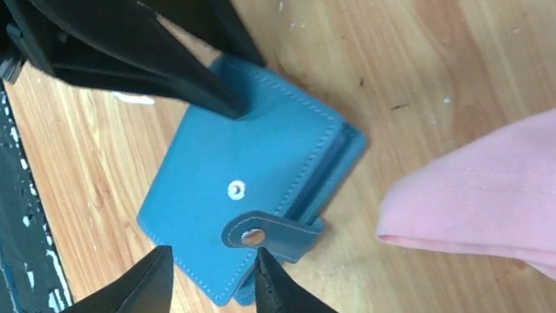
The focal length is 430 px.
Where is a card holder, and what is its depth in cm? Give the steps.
Position in the image: (253, 171)
Edges: (195, 282), (298, 88)
Size in the image = √((298 − 195)² + (282 − 88)²) = 220 px
True size ≈ 10.4 cm
Depth = focal length × true size / size in the image = 430 × 10.4 / 220 = 20.3 cm
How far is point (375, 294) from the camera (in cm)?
18.8
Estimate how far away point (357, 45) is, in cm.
17.8
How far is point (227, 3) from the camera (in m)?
0.16
